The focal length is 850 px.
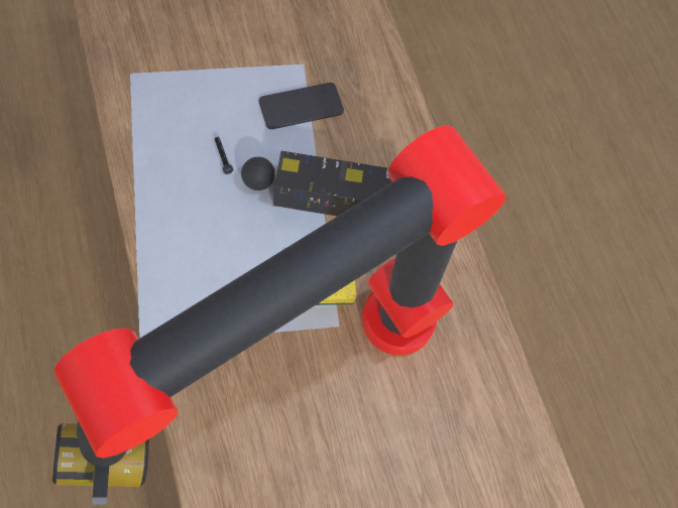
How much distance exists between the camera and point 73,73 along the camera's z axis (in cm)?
227.2

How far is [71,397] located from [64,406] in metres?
1.174

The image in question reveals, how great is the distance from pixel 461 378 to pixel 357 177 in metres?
0.359

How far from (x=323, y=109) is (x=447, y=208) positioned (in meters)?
0.675

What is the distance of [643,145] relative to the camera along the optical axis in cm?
234.7

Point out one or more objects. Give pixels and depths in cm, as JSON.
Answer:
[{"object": "phone", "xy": [301, 106], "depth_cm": 149.2}, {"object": "box", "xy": [325, 183], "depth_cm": 136.3}, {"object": "bolt", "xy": [226, 166], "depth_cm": 142.0}, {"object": "ball", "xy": [257, 173], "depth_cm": 137.7}]

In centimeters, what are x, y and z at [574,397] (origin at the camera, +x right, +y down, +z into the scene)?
(56.0, 34.2, 203.3)

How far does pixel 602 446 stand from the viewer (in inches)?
78.39

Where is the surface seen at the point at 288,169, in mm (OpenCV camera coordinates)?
(-82, -136, 1367)

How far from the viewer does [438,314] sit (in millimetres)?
1236

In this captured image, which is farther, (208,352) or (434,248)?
(434,248)

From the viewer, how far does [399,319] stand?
1211 mm

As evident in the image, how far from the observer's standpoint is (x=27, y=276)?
202.5 centimetres

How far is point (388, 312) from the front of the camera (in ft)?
4.028

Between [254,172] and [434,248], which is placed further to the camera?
[254,172]

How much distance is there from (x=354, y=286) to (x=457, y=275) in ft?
0.589

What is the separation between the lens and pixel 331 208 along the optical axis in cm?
139.5
